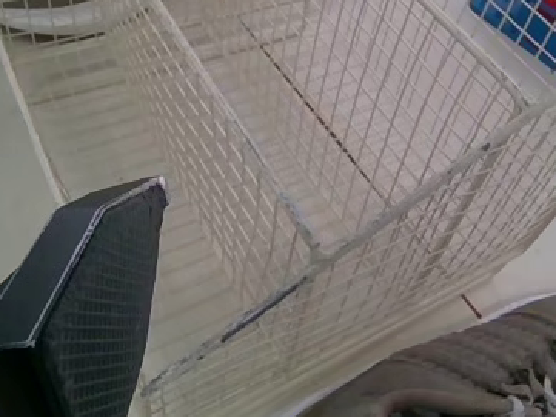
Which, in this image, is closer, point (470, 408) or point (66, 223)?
point (66, 223)

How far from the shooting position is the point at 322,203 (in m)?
0.377

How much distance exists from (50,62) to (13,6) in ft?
0.138

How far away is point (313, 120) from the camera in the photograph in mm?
418

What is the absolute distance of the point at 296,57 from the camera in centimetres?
44.9

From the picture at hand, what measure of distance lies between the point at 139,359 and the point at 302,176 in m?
0.303

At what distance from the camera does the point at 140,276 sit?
0.305ft

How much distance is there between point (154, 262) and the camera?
0.332 ft

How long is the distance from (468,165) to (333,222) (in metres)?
0.186

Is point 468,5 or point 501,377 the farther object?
point 468,5

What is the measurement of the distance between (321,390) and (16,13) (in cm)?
31.1

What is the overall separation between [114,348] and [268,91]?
1.189 feet

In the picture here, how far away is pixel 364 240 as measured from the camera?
180 mm

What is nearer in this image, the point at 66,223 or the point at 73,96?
the point at 66,223

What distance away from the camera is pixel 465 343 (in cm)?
29.1

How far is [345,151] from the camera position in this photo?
15.93 inches

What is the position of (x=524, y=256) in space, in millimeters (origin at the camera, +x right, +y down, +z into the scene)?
(154, 30, 367)

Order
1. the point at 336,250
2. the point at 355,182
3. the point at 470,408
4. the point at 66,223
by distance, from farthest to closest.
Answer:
the point at 355,182, the point at 470,408, the point at 336,250, the point at 66,223

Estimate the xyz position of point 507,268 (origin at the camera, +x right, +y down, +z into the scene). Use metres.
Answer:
(0.141, 0.037, 0.360)

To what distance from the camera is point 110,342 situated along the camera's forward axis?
7.9cm

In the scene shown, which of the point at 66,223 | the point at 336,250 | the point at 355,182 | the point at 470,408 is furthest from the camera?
the point at 355,182

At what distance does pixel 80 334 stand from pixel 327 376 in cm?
24.8

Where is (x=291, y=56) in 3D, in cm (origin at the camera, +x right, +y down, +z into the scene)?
(1.1, -11.6, 44.9)
